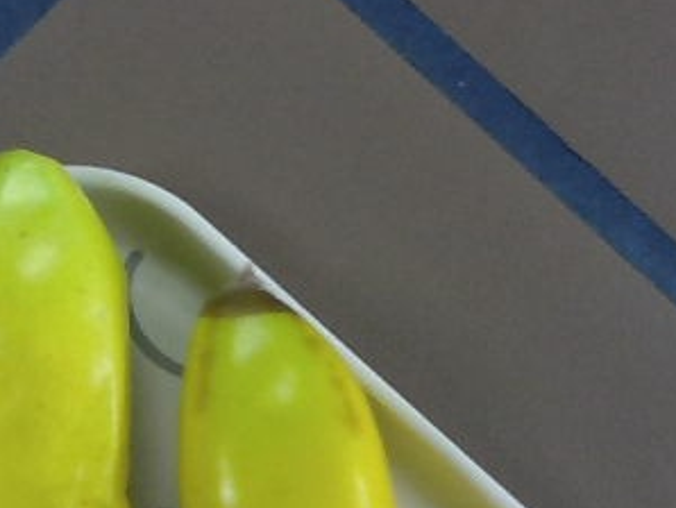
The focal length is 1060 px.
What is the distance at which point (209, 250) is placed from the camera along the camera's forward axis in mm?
192

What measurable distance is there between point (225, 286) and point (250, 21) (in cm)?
5.3

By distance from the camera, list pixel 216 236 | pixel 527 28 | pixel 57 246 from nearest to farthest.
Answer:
pixel 57 246 < pixel 216 236 < pixel 527 28

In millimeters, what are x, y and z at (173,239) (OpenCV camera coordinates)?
(-30, -3, 193)

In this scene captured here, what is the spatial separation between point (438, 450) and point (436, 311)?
2.6 cm

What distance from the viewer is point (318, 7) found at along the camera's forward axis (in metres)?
0.208

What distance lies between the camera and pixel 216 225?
0.659 ft

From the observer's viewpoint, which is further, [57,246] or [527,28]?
[527,28]

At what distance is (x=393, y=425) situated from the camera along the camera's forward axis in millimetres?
197

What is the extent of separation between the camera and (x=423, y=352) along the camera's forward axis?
204 millimetres

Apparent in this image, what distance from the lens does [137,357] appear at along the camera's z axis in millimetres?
195

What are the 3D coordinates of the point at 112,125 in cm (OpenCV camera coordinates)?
(-4.3, -2.5, 19.9)

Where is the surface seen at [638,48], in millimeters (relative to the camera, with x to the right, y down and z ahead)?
(61, -42, 217)

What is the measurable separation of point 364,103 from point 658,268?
6.7cm

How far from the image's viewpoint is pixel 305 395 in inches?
6.61

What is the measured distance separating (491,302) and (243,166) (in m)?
0.055

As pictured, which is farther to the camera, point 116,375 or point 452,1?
point 452,1

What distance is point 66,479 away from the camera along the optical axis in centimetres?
15.8

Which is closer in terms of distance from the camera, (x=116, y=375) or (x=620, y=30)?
(x=116, y=375)

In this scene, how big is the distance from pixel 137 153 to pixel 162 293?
0.027 m

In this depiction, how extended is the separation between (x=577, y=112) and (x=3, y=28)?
11.4cm

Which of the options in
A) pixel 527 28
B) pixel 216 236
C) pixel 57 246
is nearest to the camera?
pixel 57 246

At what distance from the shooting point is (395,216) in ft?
0.676
